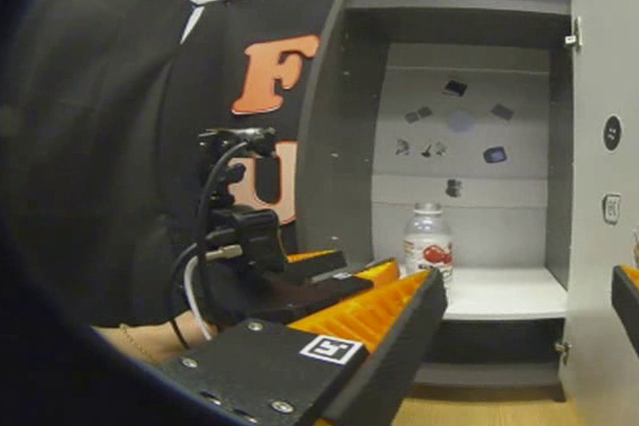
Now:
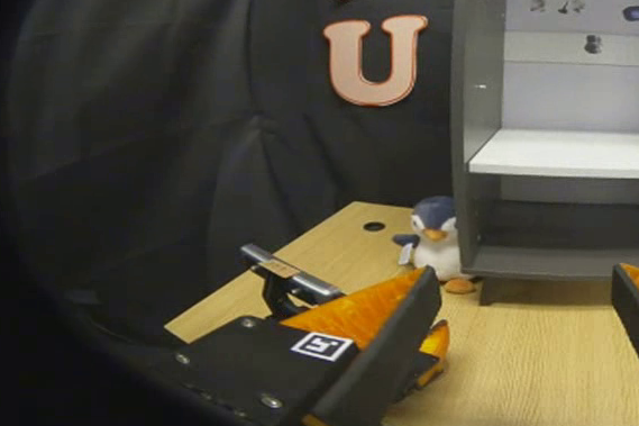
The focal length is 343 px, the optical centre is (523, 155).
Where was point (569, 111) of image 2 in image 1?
hidden
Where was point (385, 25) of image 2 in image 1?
[276, 148]
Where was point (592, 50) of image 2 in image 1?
[452, 193]
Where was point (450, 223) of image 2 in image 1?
hidden
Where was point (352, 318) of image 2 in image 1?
on the gripper
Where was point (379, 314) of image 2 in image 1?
on the gripper
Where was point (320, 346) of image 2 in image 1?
on the gripper
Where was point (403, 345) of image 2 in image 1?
on the gripper
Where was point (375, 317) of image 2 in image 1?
on the gripper
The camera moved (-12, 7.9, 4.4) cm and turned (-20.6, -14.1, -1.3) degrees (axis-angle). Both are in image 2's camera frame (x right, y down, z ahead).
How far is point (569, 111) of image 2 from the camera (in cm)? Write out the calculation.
Same point in image 1: hidden, so can't triangulate
Depth: about 72.3 cm
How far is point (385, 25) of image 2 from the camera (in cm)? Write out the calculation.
Same point in image 1: (276, 148)
Lens distortion: too large to triangulate
Depth: about 89.1 cm
